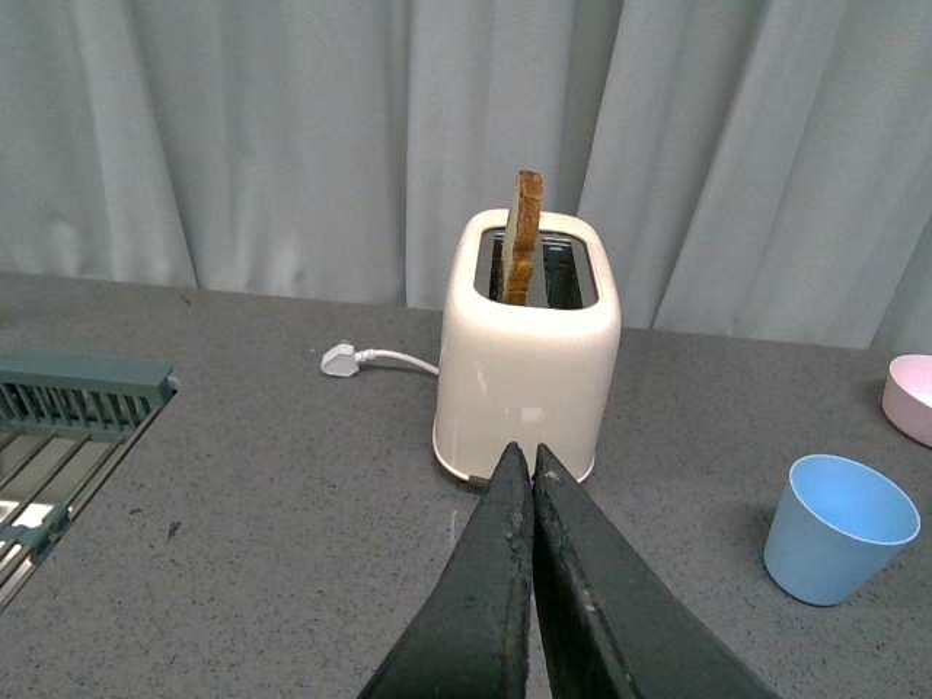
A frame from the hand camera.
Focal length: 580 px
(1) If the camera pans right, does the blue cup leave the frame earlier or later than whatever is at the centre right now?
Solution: later
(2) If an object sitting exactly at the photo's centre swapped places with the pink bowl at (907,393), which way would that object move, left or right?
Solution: right
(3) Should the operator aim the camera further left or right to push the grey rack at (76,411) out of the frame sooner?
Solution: right
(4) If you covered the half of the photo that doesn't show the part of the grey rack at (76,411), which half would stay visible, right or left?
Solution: left
